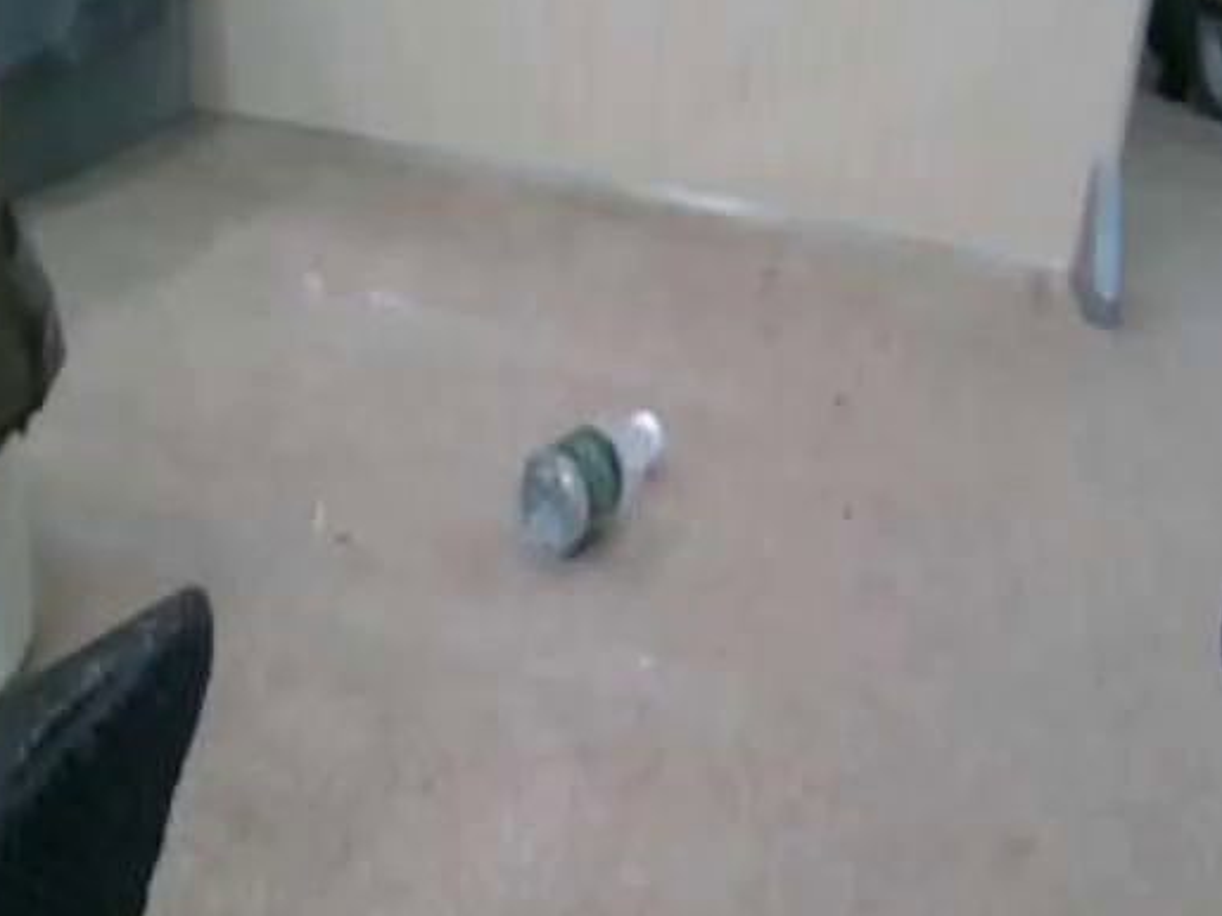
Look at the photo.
Is the breadth of the bottle at (x=584, y=480) smaller than 10 cm? True or false? Answer: true
Can you tell how far the bottle at (x=584, y=480) is from the camera in cm? Answer: 84.7 cm
